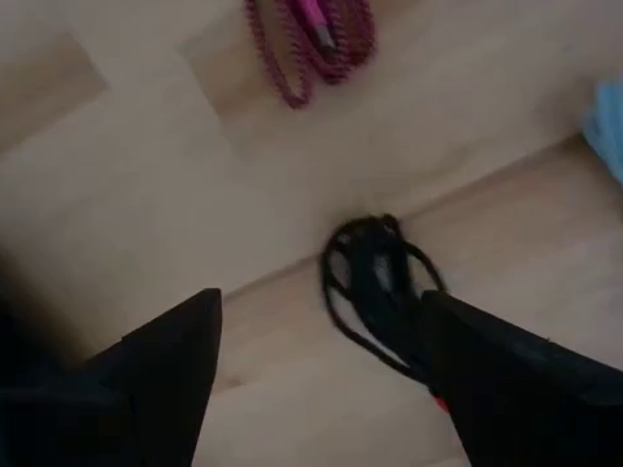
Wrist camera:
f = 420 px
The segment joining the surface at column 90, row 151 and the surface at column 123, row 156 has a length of 0.5 inches.
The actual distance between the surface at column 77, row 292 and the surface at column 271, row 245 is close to 3.5 inches.
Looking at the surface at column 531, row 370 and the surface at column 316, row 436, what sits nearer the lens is the surface at column 531, row 370.
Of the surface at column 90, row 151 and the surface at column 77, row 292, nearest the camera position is the surface at column 90, row 151.
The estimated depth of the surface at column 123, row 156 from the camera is 6.2 inches.
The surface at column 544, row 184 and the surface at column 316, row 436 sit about 6.3 inches from each other.
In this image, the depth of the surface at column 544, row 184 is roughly 6.6 inches.
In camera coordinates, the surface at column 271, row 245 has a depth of 6.9 inches.
